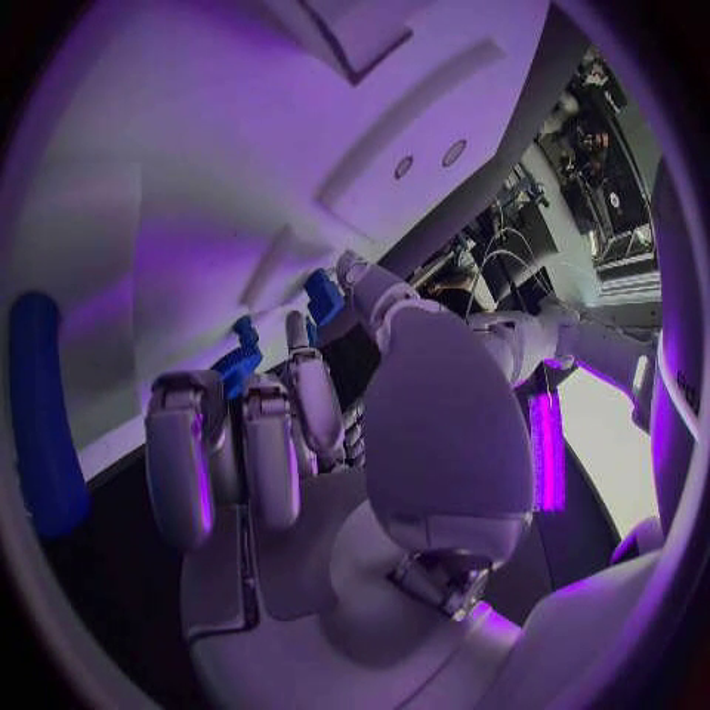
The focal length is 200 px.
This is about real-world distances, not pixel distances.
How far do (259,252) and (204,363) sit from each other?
0.294 feet

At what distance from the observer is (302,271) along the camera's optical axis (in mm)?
125

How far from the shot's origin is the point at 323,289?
0.411ft

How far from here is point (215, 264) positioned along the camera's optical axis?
0.070m

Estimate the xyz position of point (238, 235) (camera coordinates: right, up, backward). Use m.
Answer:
(-0.045, 0.039, -0.069)

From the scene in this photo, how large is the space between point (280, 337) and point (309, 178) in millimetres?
168

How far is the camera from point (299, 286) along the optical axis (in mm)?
135

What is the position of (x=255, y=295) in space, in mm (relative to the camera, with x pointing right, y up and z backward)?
(-54, 27, -105)

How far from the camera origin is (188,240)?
0.170ft

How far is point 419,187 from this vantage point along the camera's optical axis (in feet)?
0.388

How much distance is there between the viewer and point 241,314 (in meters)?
0.118

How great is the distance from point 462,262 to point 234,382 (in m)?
1.581

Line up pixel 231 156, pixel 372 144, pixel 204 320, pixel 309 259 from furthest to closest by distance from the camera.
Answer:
pixel 309 259 → pixel 204 320 → pixel 372 144 → pixel 231 156

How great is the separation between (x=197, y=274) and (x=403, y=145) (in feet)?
0.336

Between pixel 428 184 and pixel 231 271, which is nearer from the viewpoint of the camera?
pixel 231 271

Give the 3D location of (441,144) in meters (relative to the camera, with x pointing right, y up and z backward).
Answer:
(0.053, 0.097, -0.083)

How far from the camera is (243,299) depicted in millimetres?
108

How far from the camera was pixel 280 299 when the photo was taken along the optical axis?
126 millimetres

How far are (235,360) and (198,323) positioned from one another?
0.063 m

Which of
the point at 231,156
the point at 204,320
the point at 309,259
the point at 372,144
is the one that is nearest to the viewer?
the point at 231,156

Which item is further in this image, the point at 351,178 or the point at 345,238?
the point at 345,238

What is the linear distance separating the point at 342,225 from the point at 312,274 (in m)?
0.033

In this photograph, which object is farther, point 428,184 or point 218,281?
point 428,184
